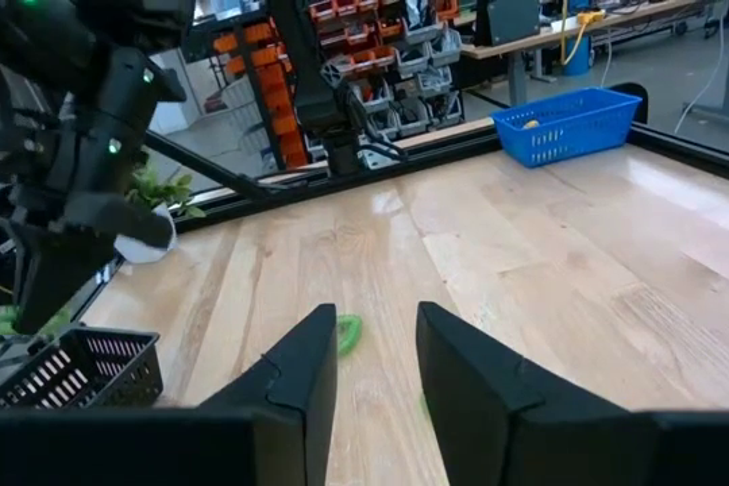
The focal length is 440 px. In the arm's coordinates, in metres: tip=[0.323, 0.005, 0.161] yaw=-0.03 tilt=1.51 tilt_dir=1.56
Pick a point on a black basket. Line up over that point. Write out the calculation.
Black basket: pixel (93, 370)
Where the gripper would land: below the image
Gap right in the image ≈ -0.275 m
Gap up in the image ≈ 0.220 m
Image right, in the arm's axes = (cos(yaw), sin(yaw)) = (cos(-0.03), sin(-0.03)) = (1.000, -0.030)
Image up, in the arm's axes = (-sin(yaw), cos(yaw)) = (0.030, 1.000)
Move = gap right × image right + gap up × image up = -0.275 × (1.000, -0.030) + 0.220 × (0.030, 1.000) = (-0.268, 0.228) m
New position = tip + move = (0.323, 0.005) + (-0.268, 0.228) = (0.055, 0.233) m
Length of the move = √((-0.268)² + 0.228²) = 0.352 m
Lined up already (within 0.02 m)? 0.352 ≥ 0.02, so no
